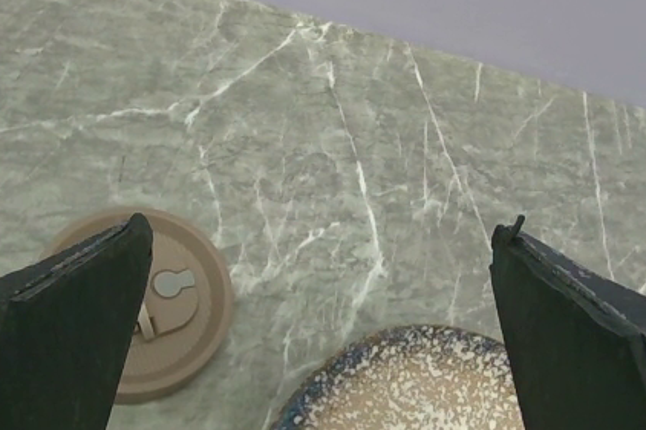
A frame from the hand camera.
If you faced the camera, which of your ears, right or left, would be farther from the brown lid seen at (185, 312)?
Left

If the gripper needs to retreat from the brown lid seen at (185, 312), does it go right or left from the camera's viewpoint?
Right

